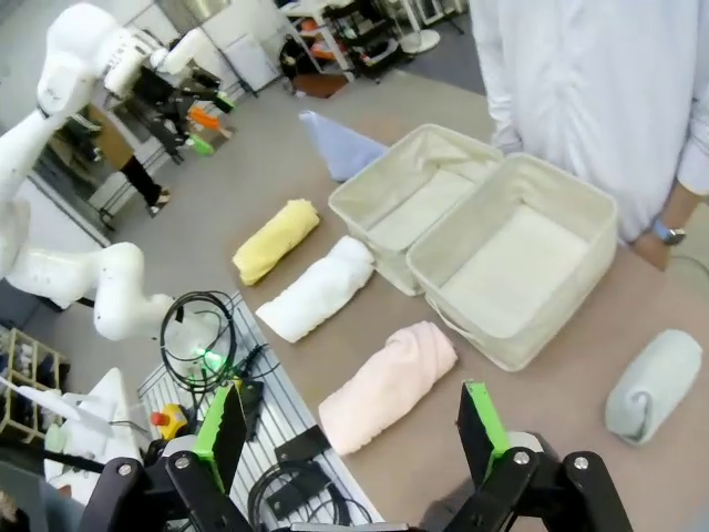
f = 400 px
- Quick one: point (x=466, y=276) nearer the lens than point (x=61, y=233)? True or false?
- true
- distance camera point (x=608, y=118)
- The camera is 0.49 m from point (x=608, y=118).
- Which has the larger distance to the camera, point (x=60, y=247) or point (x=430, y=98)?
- point (x=60, y=247)
